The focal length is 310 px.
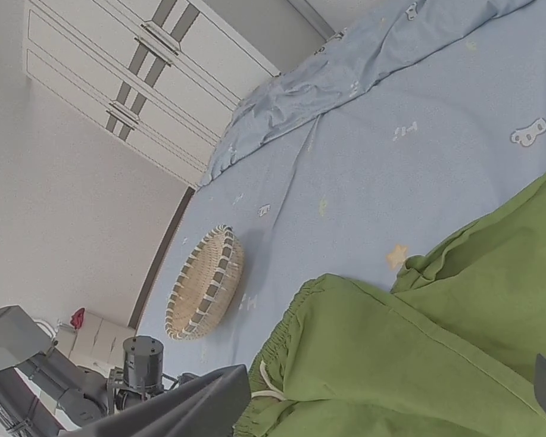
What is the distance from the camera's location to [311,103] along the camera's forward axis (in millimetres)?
836

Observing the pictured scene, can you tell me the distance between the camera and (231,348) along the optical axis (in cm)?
59.0

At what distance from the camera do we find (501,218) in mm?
248

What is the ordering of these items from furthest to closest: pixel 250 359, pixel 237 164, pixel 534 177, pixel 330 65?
1. pixel 237 164
2. pixel 330 65
3. pixel 250 359
4. pixel 534 177

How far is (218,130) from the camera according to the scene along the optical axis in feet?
6.480

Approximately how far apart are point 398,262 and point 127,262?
3.667 metres

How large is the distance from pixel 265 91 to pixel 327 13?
2.413 ft

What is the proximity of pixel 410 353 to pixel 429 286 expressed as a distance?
0.276 feet

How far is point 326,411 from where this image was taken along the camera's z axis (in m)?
0.295

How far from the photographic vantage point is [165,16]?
4.440 feet

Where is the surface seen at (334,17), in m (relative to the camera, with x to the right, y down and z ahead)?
(0.276, -1.141, 1.556)

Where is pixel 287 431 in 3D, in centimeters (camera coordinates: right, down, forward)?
(0.2, 24.7, 32.6)

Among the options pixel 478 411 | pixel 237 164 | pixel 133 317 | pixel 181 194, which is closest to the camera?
pixel 478 411

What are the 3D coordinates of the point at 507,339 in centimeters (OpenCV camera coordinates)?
(19.5, 11.0, 20.3)

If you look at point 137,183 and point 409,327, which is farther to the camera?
point 137,183

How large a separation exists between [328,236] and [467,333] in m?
0.297

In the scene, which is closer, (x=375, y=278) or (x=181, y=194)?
(x=375, y=278)

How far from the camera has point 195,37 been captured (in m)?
1.403

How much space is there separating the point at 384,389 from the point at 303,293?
0.242m

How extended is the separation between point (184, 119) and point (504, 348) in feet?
6.774

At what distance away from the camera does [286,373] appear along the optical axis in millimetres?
359

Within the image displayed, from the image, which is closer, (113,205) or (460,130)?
(460,130)

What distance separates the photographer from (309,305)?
41.8cm
